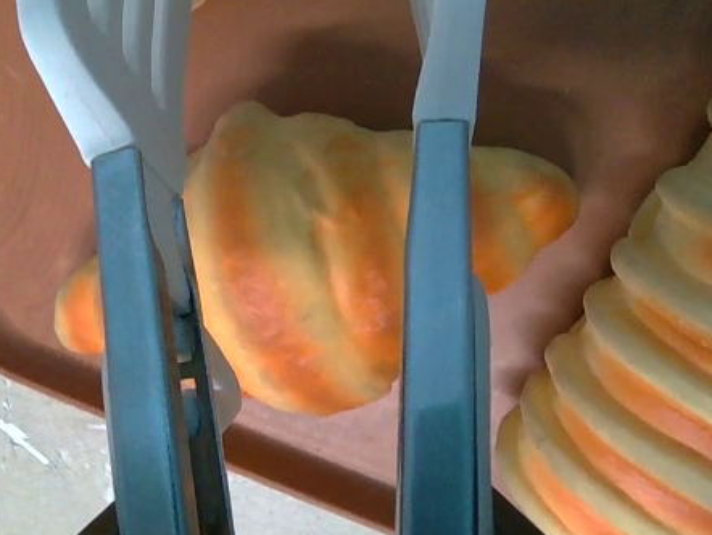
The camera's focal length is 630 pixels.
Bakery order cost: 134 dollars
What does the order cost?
134 dollars
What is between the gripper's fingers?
A croissant-shaped piece of bread
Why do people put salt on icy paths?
Salt lowers the freezing point of water, which helps the ice melt.
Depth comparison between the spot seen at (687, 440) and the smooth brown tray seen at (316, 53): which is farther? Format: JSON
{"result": "smooth brown tray"}
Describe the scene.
Two gripper fingers in blue-grey and white reach over a brown tray. A croissant-shaped bread lies between them, and a ridged, bread-like item with orange and cream bands sits at the right. A pale, worn surface shows at the lower left.
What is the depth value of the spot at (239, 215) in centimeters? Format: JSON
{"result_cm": 13.6}
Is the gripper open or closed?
The gripper is open, with its fingers spread apart.
